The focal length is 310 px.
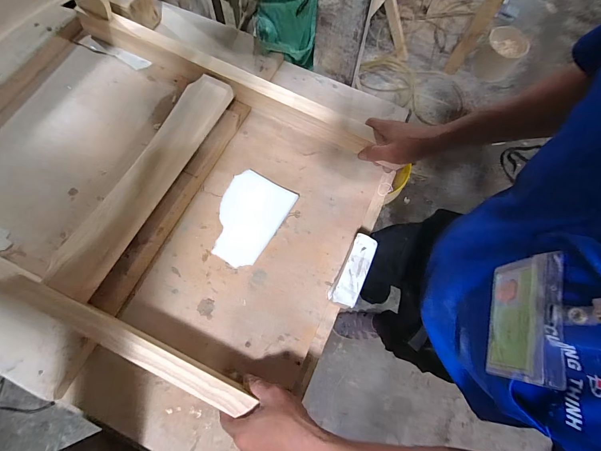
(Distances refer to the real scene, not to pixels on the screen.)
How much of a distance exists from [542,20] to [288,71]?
224.8 centimetres

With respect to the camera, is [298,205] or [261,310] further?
[298,205]

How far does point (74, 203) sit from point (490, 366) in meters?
0.65

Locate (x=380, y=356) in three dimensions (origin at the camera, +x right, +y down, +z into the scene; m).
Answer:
(0.335, 0.547, 1.308)

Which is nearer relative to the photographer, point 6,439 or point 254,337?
point 254,337

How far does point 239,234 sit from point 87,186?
28.7 cm

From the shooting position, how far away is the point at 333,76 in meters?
0.71

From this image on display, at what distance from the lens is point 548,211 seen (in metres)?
0.27

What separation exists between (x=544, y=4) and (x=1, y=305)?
3020 millimetres

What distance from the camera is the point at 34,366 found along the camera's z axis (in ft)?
1.51

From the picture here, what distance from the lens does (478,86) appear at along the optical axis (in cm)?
183.5

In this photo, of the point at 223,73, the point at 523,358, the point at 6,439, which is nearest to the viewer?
the point at 523,358

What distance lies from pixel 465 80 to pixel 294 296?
1894mm

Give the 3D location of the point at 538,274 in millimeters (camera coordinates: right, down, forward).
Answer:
(196, 41, 257)

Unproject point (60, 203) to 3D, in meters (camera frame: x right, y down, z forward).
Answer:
(-0.422, -0.038, 0.551)

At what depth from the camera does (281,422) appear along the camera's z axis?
36.5 cm

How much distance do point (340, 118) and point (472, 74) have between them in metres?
1.73

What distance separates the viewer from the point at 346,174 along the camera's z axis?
2.055ft

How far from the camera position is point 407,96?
5.884 ft

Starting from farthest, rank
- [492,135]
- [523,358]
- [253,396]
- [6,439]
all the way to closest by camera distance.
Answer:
[6,439], [492,135], [253,396], [523,358]

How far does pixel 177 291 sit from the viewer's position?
533 mm

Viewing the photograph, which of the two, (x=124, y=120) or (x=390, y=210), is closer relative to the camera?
(x=124, y=120)

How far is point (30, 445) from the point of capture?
45.82 inches
